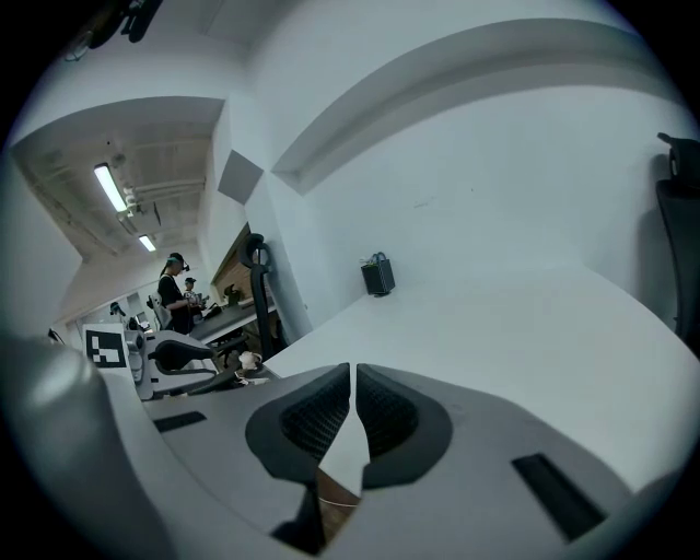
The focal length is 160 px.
The distance from the camera to pixel (x=486, y=305) is 35.6 cm.
Checking pixel (x=264, y=236) against pixel (x=442, y=366), the one with less depth is pixel (x=442, y=366).
Pixel (x=411, y=221) appears at a camera distance of 63.3 cm.
Of pixel (x=442, y=326) and pixel (x=345, y=242), the shallower in depth is pixel (x=442, y=326).
In camera coordinates, pixel (x=268, y=280) has a depth of 114.0 cm.
Straight-line distance, pixel (x=411, y=221) to pixel (x=264, y=236): 90.3 cm.
